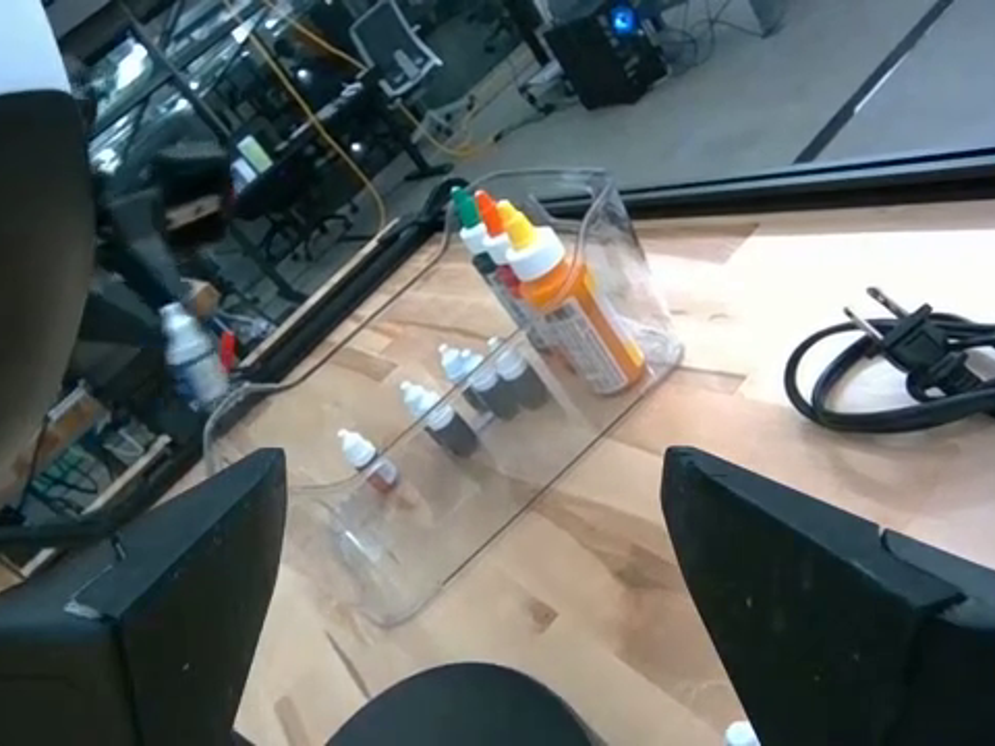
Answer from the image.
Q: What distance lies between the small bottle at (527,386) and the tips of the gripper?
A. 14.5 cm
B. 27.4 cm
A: B
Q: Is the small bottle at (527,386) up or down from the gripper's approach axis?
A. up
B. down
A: B
